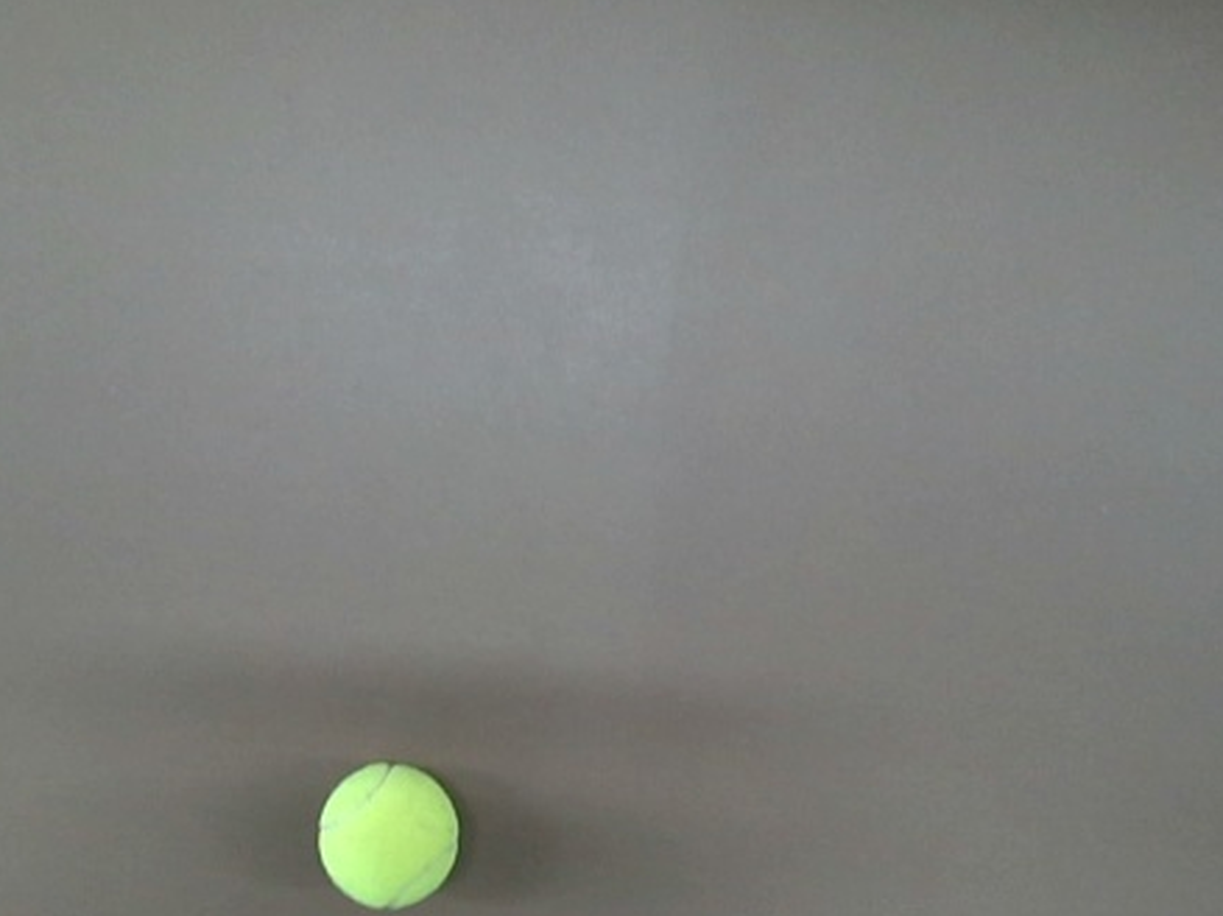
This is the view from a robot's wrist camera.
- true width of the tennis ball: 63 millimeters
